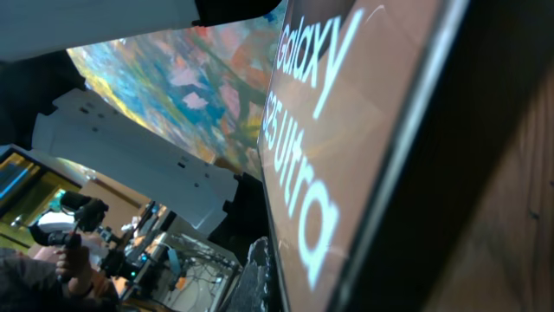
**Question:** Please tell me the depth of the spot at pixel (160,234) as seen from the camera. [centimetres] Reply in plain English.
**Answer:** The spot at pixel (160,234) sits about 138.6 cm away.

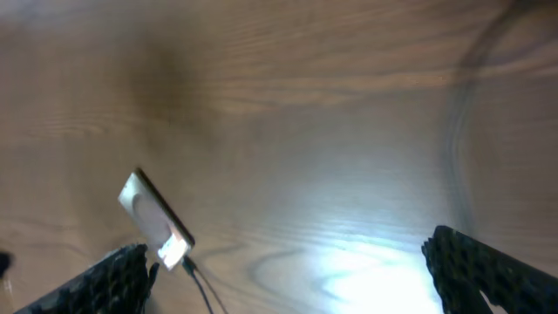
**Question:** Please tell me the depth of the spot at pixel (398,233) as seen from the camera. [centimetres] Reply in plain English.
**Answer:** The spot at pixel (398,233) sits about 30.4 cm away.

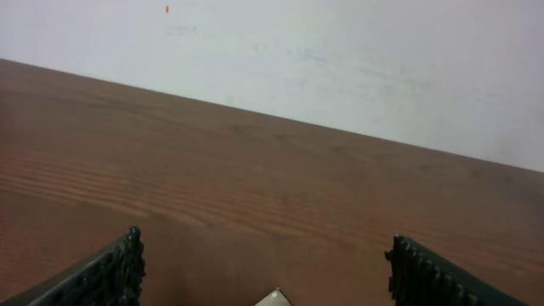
**Question:** Please tell me the depth of the spot at pixel (354,94) as seen from the camera. [centimetres] Reply in plain English.
**Answer:** The spot at pixel (354,94) sits about 61.3 cm away.

